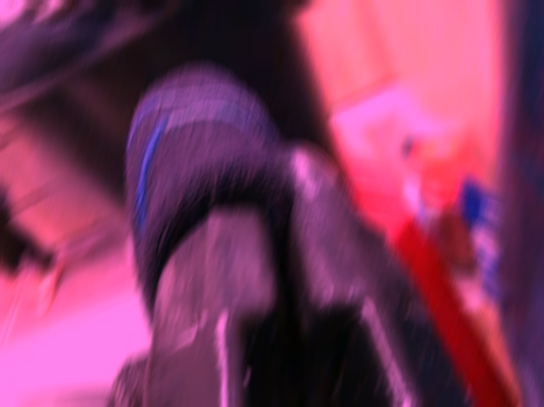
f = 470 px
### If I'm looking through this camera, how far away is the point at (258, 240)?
6.1 cm.

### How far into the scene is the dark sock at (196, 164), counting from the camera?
6.4 cm.

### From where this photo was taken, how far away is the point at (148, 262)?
6.2 cm.

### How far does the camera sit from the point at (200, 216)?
6.2 cm.

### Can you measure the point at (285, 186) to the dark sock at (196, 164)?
1.3 cm.

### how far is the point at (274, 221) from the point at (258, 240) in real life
0.6 cm.

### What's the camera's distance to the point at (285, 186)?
6.7 cm.

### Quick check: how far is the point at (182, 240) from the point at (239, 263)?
0.9 cm.

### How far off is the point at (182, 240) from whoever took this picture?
6.2 cm.

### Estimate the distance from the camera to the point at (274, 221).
6.6 cm.

